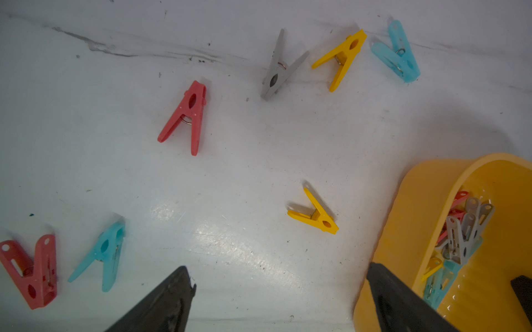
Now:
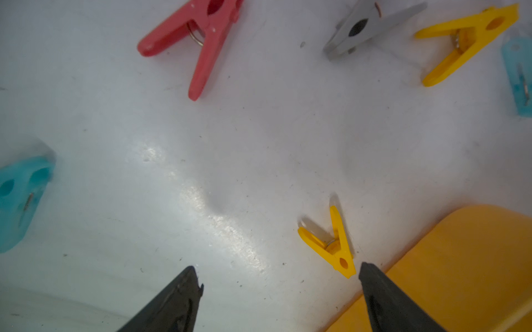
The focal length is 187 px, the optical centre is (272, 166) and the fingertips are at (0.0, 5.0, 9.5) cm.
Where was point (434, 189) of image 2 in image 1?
[372, 150]
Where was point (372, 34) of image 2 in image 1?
[285, 78]
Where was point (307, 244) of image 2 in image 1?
[297, 220]
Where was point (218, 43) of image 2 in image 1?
[199, 119]
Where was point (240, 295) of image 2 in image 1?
[265, 275]
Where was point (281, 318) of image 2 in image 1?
[302, 284]
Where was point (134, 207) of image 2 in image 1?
[177, 235]
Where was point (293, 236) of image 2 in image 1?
[286, 219]
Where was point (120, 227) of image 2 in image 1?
[172, 252]
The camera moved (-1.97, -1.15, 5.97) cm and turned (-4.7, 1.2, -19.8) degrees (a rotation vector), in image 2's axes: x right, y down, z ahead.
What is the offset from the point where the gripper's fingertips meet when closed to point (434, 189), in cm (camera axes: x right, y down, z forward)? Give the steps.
In image 1: (372, 150)
Lens distortion: small
With the camera's turn undone = (372, 150) rotated by (4.7, -1.2, 19.8) degrees = (369, 169)
Disparity in x = 369 − 434 = -65 px
Pixels from centre = 369 − 272 = 97 px
Depth = (focal length × move right − pixels from centre × move ahead) ÷ disparity = (187 × (-1.97) − 97 × 5.97) ÷ (-65) = (-368.39 − 579.09) ÷ (-65) = -947.48 ÷ (-65) = 14.6 cm
Right of the camera = (x − centre x) × depth ÷ focal length = (434 − 272) × 14.6 ÷ 187 = 12.6 cm
Down from the camera = (y − centre y) × depth ÷ focal length = (189 − 166) × 14.6 ÷ 187 = 1.8 cm
Offset = (right, down, depth) − fingertips = (12.6, 1.8, 14.6) − (0.0, 5.0, 9.5) = (12.6, -3.2, 5.1) cm
Between the fingers? no
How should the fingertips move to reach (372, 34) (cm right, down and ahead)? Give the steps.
In image 1: (285, 78)
Lens distortion: small
With the camera's turn undone = (285, 78) rotated by (4.7, -1.2, 19.8) degrees = (314, 69)
Disparity in x = 314 − 372 = -58 px
Pixels from centre = 314 − 272 = 42 px
Depth = (focal length × move right − pixels from centre × move ahead) ÷ disparity = (187 × (-1.97) − 42 × 5.97) ÷ (-58) = (-368.39 − 250.74) ÷ (-58) = -619.13 ÷ (-58) = 10.7 cm
Right of the camera ≈ 5.7 cm
Down from the camera ≈ -7.1 cm
Offset = (right, down, depth) − fingertips = (5.7, -7.1, 10.7) − (0.0, 5.0, 9.5) = (5.7, -12.1, 1.2) cm
Between the fingers? no
